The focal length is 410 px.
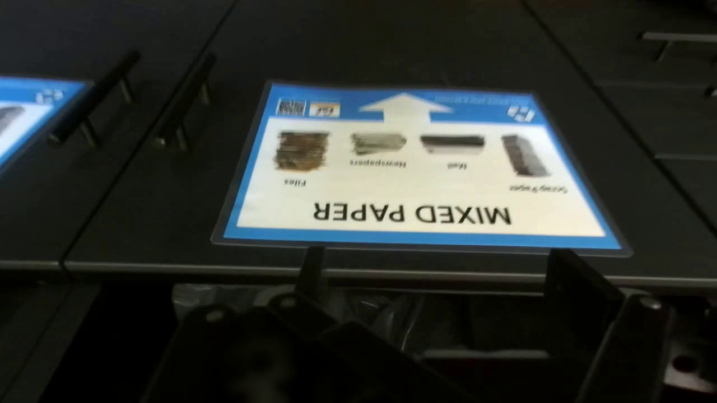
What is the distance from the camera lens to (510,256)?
28.0 centimetres

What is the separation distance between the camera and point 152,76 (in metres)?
0.438

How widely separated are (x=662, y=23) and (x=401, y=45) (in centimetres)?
42.9

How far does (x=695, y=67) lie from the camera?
51.7 cm

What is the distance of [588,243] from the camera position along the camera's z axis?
11.44 inches

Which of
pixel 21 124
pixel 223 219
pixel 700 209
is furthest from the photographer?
pixel 21 124

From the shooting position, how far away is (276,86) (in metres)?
0.435

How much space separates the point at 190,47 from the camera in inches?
19.45

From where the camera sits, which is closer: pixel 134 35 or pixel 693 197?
pixel 693 197

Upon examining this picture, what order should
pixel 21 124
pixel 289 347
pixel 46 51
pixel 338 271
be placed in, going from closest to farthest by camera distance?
pixel 289 347, pixel 338 271, pixel 21 124, pixel 46 51

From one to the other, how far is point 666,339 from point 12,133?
0.457 metres

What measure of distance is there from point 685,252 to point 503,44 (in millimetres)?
359

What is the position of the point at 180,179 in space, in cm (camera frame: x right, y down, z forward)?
(-14.0, -1.9, 32.0)

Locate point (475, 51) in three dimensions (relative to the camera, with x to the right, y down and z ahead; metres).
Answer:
(0.148, -0.195, 0.527)

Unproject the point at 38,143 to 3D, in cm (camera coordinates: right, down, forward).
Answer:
(-26.8, -5.0, 34.3)

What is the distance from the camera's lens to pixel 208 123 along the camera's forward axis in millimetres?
377

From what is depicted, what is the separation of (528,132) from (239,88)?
0.958ft

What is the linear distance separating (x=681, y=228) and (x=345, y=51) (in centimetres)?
38.7

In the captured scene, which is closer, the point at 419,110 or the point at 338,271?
the point at 338,271

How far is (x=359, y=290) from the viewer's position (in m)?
0.300

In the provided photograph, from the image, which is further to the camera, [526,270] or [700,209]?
[700,209]

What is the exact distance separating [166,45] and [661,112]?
56.0 cm

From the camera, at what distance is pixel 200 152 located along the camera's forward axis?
0.345m
